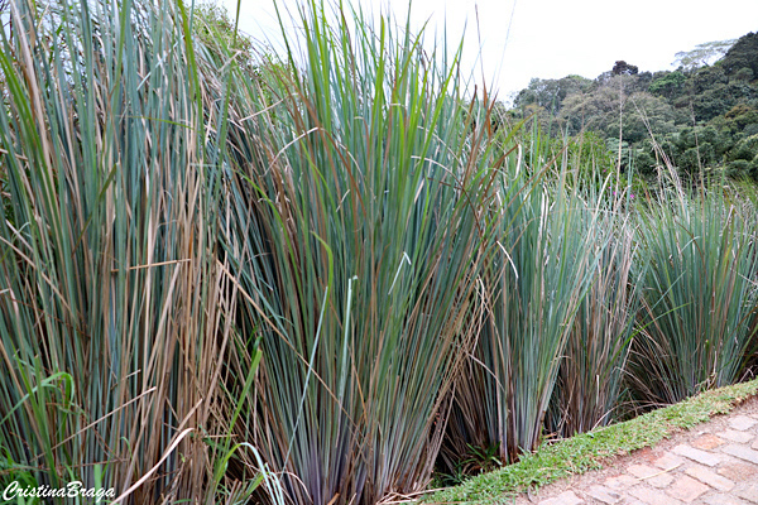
Camera-to-paving stone seen at (651,475) range? Tell me briefly. -> That's 10.0 ft.
Camera-to-clump of grass seen at (526,313) range? Tell me briefly. -> That's 10.4 ft.
Camera-to-point (721,287) range? Tell me briefly. -> That's 14.8 ft.
Camera-to-point (618,287) range? Tell me briefly. -> That's 13.4 ft.
Camera-to-point (121,340) range? Tell me briefly. -> That's 6.4 ft.
